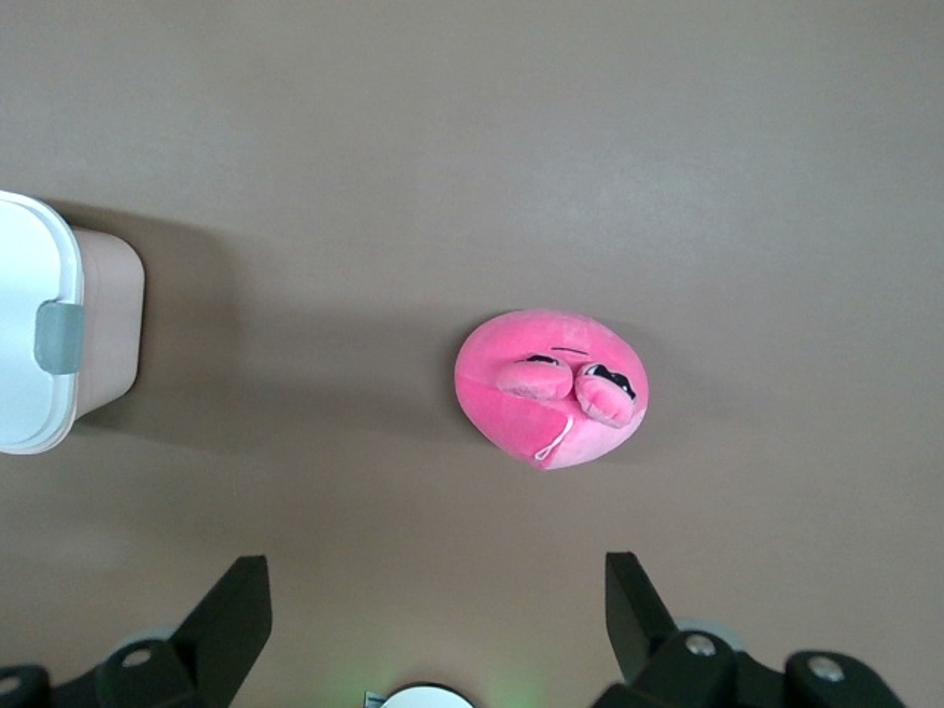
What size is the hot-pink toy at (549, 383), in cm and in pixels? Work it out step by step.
True size ≈ 16.9 cm
Edge pixels: (488, 322), (615, 448)
Size in pixels = √((615 − 488)² + (448 − 322)²) = 179 px
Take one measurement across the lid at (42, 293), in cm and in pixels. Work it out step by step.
True size ≈ 23.4 cm
Edge pixels: (42, 204), (42, 450)
Size in pixels = 450 − 204 = 246 px
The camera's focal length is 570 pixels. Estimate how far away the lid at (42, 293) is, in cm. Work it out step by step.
Depth = focal length × true size ÷ size in pixels = 570 × 23.4 ÷ 246 = 54.2 cm
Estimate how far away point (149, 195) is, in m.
0.640
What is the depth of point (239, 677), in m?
0.129
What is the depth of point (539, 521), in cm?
67.0
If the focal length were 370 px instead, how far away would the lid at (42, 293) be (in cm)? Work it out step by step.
Depth = focal length × true size ÷ size in pixels = 370 × 23.4 ÷ 246 = 35.2 cm
